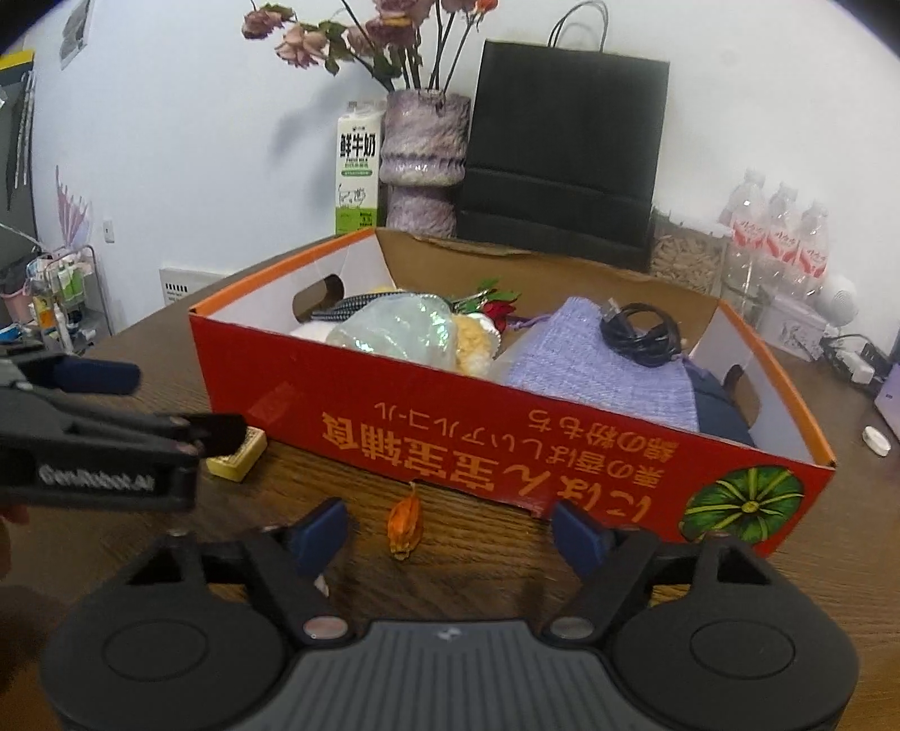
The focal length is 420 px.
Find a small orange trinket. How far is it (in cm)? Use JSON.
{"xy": [404, 521], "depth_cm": 17.1}
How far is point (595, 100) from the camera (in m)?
0.396
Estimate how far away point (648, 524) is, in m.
0.168
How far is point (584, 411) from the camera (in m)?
0.145
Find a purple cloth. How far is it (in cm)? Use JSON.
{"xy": [567, 361], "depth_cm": 21.4}
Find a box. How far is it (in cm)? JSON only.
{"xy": [398, 420], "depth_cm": 17.5}
